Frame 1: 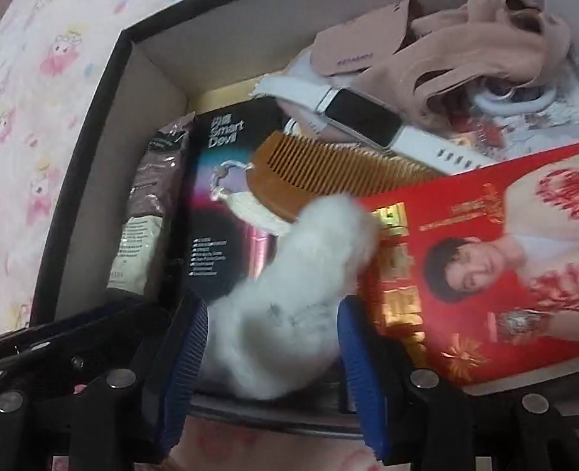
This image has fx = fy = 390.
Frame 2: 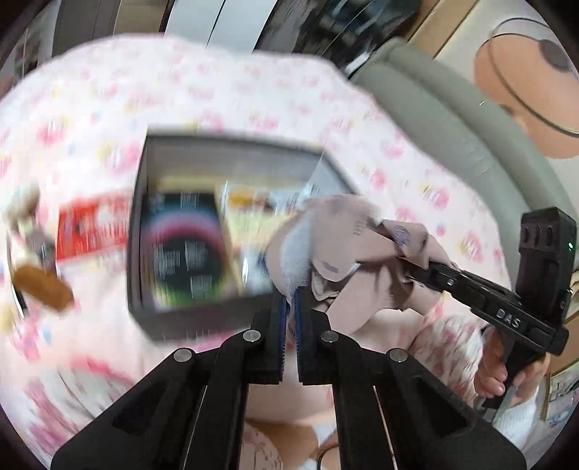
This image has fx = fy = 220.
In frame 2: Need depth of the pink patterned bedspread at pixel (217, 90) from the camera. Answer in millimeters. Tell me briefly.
514 mm, roughly.
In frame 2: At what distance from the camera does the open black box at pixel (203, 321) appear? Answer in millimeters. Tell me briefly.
I'd estimate 182 mm.
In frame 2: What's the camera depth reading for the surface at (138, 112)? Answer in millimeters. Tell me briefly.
Roughly 347 mm from the viewpoint.
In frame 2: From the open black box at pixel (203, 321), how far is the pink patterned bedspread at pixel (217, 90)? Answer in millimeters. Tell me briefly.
roughly 608 mm
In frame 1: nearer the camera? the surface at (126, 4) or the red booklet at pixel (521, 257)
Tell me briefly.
Should be the red booklet at pixel (521, 257).
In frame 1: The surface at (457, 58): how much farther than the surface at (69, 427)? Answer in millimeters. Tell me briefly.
I'd say 98 mm.
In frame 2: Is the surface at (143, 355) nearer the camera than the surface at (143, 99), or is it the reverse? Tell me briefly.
The surface at (143, 355) is nearer.
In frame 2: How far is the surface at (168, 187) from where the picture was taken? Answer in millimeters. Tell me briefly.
The surface at (168, 187) sits about 288 mm away.
